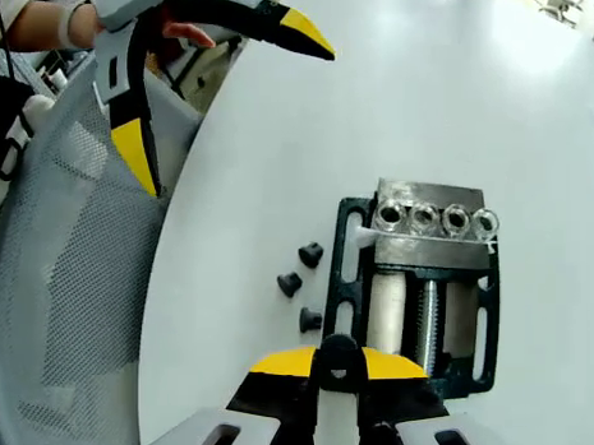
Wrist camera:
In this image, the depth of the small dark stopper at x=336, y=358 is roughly 11 cm.
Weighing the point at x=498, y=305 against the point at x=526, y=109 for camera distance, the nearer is the point at x=498, y=305.
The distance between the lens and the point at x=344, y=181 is 24 cm.
